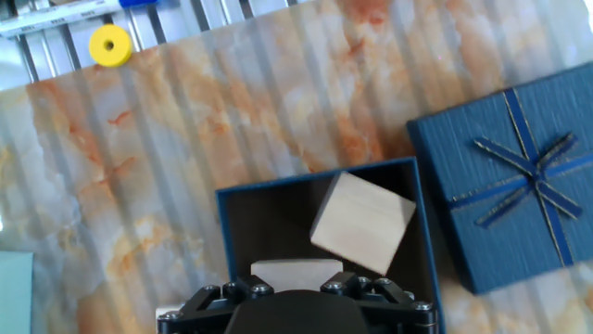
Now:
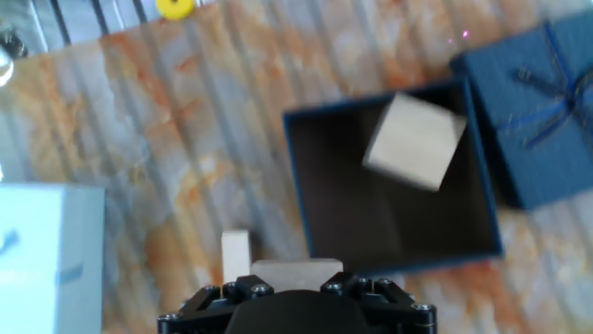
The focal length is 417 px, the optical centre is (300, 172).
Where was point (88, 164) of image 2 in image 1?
[15, 226]
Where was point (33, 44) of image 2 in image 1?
out of view
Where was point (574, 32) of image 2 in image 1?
[539, 102]
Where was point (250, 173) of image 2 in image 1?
[191, 238]
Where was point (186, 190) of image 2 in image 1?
[120, 257]
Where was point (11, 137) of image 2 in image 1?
out of view
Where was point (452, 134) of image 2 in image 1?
[400, 218]
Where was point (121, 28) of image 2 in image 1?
[52, 74]
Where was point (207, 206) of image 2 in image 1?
[143, 273]
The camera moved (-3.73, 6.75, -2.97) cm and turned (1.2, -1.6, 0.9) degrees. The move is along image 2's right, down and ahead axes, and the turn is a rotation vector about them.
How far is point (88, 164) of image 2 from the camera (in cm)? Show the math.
In image 1: (15, 226)
Lens distortion: small
Corrected for the turn = (15, 226) rotated by (-1.2, 1.6, -0.9) degrees = (32, 238)
Shift in y = 238 - 164 = 74 px
Pixels from centre = 238 - 172 = 66 px
Depth = (focal length * move down - pixels from centre * move ahead) / shift = (417 * 6.75 - 66 * (-2.97)) / 74 = (2814.75 - (-196.02)) / 74 = 3010.77 / 74 = 40.7 cm
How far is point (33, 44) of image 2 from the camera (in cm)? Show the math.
In image 1: out of view, so can't triangulate
Depth ~ 41.7 cm
